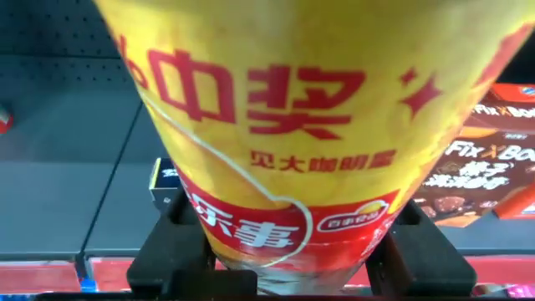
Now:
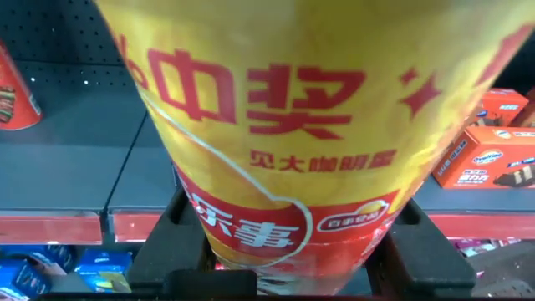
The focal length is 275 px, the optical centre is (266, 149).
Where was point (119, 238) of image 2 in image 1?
[101, 287]
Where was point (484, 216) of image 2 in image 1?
out of view
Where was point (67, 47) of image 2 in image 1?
[35, 36]
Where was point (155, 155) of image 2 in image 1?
[144, 175]
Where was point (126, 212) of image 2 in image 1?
[107, 258]
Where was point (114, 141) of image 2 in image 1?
[95, 157]
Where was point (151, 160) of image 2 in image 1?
[139, 183]
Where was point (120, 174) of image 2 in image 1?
[102, 202]
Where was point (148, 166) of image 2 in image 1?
[135, 192]
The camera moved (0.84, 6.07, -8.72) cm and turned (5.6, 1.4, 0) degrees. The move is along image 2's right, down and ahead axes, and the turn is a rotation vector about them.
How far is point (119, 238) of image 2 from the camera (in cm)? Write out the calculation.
Match in image 1: (101, 287)
Lens distortion: small
With the camera's turn undone = (101, 287) rotated by (-5.6, -1.4, 0) degrees = (82, 325)
Parallax in y = 325 − 238 = 87 px
Pixels from centre = 325 − 149 = 176 px
Depth = (focal length × move down − pixels from centre × move ahead) ÷ parallax = (275 × 6.07 − 176 × (-8.72)) ÷ 87 = (1669.25 − (-1534.72)) ÷ 87 = 3203.97 ÷ 87 = 36.8 cm
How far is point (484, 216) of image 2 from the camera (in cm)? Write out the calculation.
Match in image 1: out of view, so can't triangulate
Depth by eye ≈ 41.4 cm
